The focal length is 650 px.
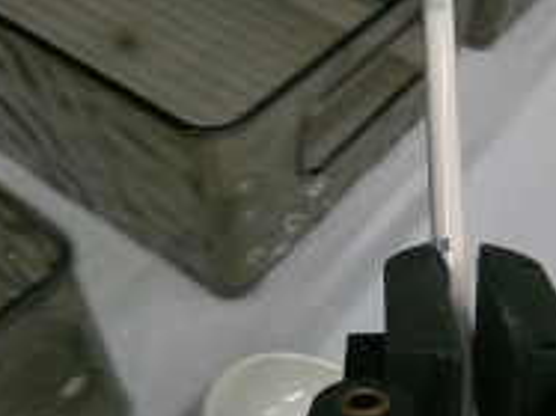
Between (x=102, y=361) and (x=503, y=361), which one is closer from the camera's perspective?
(x=503, y=361)

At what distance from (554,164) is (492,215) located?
0.140ft

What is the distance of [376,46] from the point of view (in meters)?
0.20

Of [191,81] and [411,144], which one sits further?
[191,81]

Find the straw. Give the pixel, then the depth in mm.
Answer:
[444, 111], 126 mm

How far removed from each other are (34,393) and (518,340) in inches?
4.64

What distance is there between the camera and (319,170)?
0.709ft

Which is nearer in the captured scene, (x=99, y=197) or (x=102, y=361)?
(x=102, y=361)

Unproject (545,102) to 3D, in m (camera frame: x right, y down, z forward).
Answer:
(0.124, -0.050, 0.287)

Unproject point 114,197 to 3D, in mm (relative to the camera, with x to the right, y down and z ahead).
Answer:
(-51, -3, 224)

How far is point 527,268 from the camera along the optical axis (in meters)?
0.09

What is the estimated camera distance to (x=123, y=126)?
18.5 centimetres

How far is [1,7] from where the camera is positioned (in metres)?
0.33

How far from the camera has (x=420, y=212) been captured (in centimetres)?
24.7

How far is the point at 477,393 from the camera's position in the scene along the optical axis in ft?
0.28

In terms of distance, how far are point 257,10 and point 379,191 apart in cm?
12.5

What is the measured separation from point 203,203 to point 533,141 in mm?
159

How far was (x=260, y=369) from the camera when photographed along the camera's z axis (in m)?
0.19
